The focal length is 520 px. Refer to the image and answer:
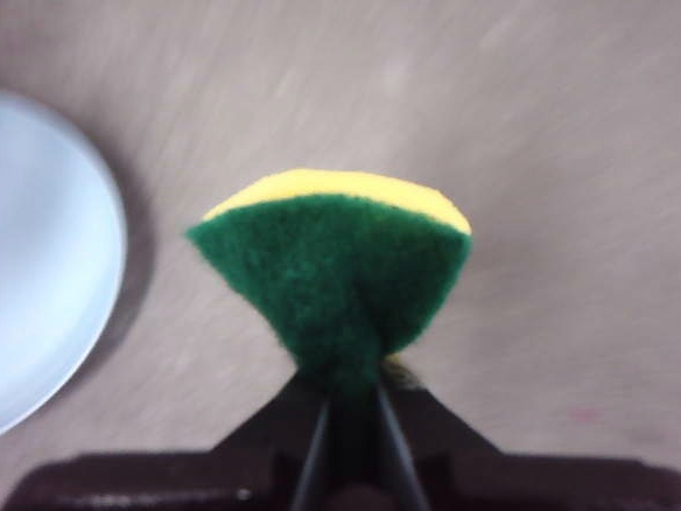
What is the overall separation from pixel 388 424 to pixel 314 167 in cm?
25.9

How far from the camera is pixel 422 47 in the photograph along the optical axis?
0.372 metres

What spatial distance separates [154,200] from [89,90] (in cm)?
8.6

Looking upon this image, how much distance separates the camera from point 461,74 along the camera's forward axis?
0.368 meters

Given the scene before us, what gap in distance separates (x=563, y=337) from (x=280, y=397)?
0.263 metres

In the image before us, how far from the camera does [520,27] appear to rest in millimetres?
388

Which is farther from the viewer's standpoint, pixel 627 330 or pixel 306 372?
pixel 627 330

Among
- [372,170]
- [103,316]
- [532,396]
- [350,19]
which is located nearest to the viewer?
[103,316]

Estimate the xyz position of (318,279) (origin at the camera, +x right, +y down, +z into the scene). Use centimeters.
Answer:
(-0.4, 0.5, 10.8)

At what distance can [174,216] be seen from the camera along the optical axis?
0.315 meters

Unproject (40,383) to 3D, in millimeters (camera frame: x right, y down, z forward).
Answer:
(-150, 64, 268)

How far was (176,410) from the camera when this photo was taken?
11.14 inches

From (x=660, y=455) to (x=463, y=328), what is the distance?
134 millimetres

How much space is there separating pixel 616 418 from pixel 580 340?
0.048 meters

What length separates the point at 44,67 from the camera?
0.335m

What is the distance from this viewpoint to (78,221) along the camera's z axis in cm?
30.0

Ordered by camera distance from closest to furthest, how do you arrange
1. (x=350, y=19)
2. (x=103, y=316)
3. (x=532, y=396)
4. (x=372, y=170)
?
(x=103, y=316) → (x=532, y=396) → (x=372, y=170) → (x=350, y=19)

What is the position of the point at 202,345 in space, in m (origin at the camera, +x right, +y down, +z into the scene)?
(-0.077, 0.050, 0.295)

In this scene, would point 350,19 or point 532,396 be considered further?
point 350,19

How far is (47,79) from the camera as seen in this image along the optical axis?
33.2cm

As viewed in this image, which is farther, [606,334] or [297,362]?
[606,334]

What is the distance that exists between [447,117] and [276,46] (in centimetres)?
12.6

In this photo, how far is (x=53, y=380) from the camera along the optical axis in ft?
0.870
